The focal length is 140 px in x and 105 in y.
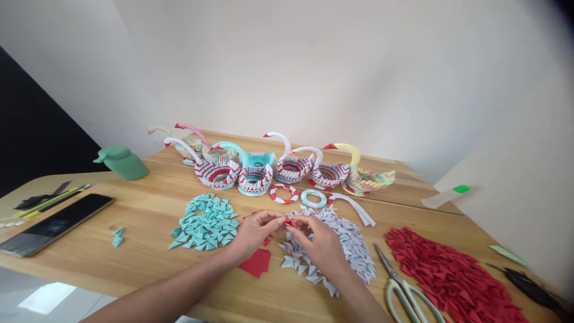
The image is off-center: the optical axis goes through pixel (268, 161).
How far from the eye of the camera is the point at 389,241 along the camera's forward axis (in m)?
0.365

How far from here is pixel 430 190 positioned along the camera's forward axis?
586 mm

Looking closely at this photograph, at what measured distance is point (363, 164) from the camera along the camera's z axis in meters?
0.734

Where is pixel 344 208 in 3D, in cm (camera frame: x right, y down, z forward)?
(24.4, 20.1, 45.1)

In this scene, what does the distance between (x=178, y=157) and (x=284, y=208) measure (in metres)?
0.505

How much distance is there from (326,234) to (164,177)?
1.776 ft

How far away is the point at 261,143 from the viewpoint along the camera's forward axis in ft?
2.570

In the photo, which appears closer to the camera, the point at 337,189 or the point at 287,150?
the point at 287,150

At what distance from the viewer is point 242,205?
0.420 m

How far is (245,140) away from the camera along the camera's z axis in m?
0.796

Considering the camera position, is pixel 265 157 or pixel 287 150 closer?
pixel 287 150

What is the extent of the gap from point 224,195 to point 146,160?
16.04 inches

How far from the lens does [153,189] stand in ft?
1.461

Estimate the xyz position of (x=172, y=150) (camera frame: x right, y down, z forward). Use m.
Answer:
(-0.444, -0.062, 0.655)

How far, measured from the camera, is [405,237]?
38.2 centimetres

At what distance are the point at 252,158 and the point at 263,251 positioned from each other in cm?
37.7

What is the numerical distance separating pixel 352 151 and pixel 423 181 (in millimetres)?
523

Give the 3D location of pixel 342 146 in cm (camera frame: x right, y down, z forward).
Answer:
(23.5, -6.2, 44.3)

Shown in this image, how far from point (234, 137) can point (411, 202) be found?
855 millimetres

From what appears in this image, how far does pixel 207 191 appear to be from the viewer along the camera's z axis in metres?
0.463
